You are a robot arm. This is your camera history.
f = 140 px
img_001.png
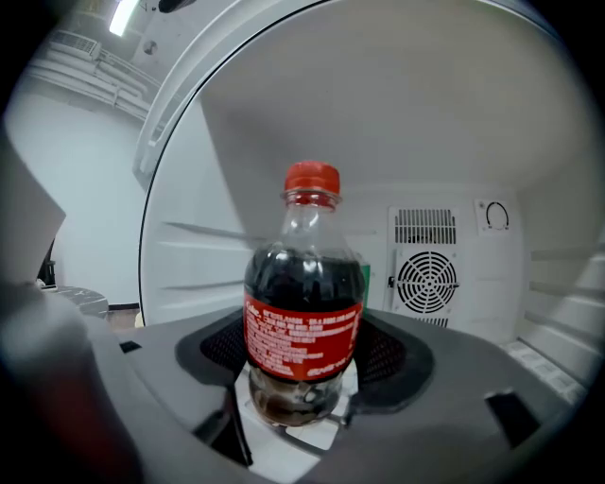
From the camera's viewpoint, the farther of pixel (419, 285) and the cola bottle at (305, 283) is pixel (419, 285).
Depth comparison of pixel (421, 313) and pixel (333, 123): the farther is pixel (421, 313).
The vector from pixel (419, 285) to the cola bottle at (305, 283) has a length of 0.181 m.
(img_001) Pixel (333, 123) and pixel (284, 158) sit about 0.057 m from each other.
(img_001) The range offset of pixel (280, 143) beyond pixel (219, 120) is 0.033 m.
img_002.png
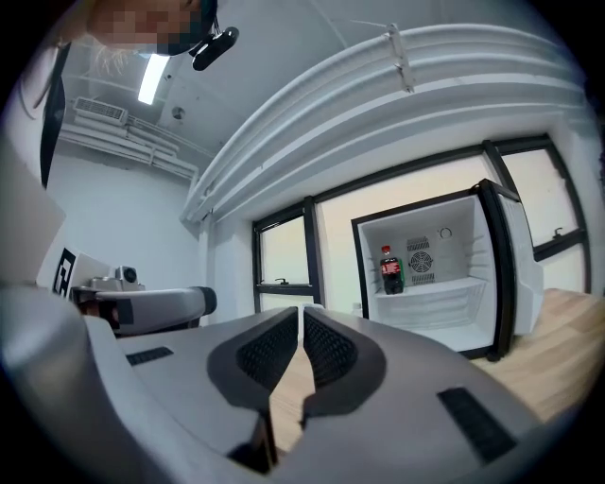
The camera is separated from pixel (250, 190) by 1.554 m.
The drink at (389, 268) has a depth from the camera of 0.407 m.
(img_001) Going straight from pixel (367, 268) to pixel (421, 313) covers 0.122 m.
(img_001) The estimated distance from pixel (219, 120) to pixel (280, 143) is 0.056 m.
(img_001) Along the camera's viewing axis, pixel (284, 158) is 0.130 m out.
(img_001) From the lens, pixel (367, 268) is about 0.120 m away.
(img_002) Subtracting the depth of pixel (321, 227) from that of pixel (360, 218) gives -0.888 m.
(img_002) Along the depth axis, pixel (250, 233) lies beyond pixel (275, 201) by 0.407 m.
